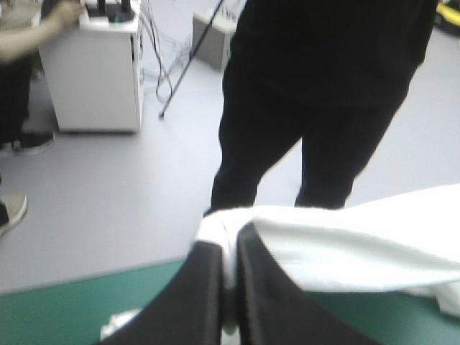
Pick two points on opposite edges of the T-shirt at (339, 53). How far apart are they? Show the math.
True size ≈ 36.8 cm
Opposite edges: (231, 53), (424, 53)
Apparent size = 424 − 231 = 193 px
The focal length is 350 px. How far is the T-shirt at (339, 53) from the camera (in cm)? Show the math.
Distance = focal length × true size / apparent size = 350 × 36.8 / 193 = 66.7 cm
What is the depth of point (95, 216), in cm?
140.0
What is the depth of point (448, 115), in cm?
219.3
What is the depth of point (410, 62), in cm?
67.7
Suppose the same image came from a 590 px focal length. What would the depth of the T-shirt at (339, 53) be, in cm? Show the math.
Distance = focal length × true size / apparent size = 590 × 36.8 / 193 = 112.5 cm
